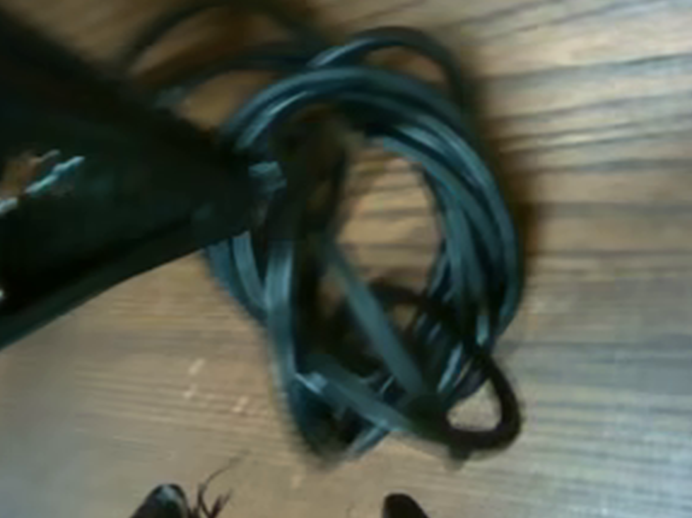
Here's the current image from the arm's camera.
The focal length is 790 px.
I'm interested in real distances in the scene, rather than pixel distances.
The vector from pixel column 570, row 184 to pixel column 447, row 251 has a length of 33 mm.
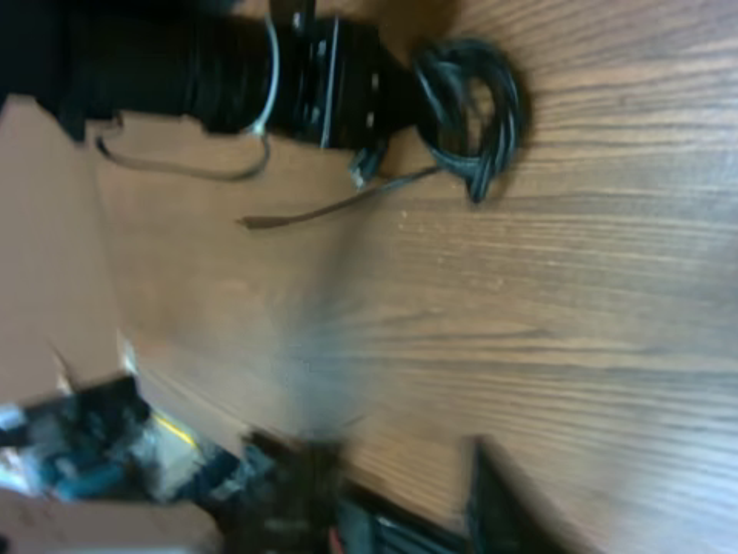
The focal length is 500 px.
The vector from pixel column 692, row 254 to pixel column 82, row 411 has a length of 3450 mm.
